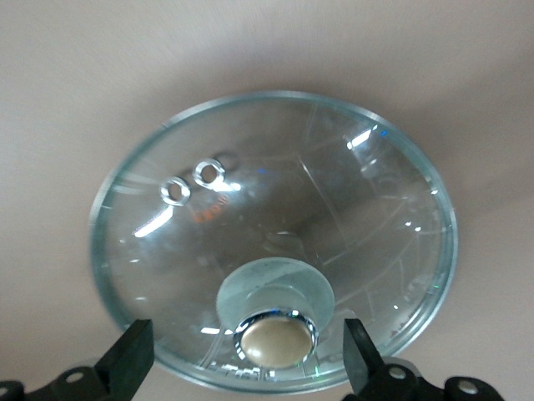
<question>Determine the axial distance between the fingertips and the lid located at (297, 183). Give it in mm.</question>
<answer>31</answer>
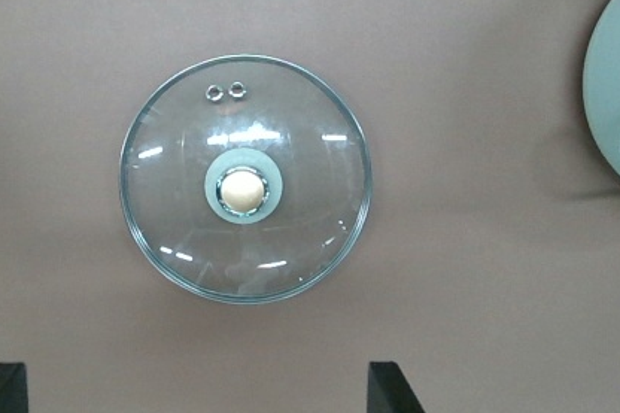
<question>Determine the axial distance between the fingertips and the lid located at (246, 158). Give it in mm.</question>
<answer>355</answer>
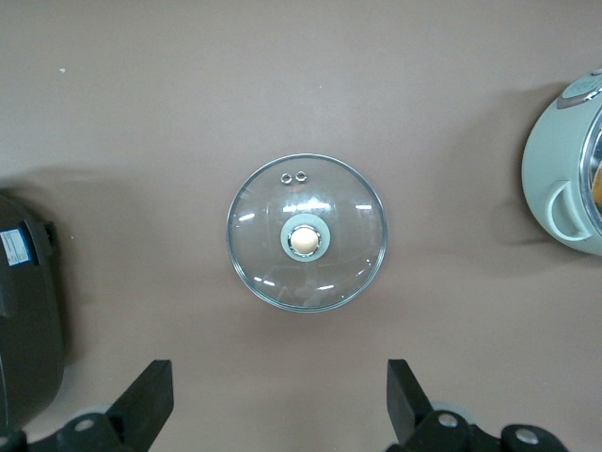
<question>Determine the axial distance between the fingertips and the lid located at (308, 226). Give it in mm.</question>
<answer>338</answer>
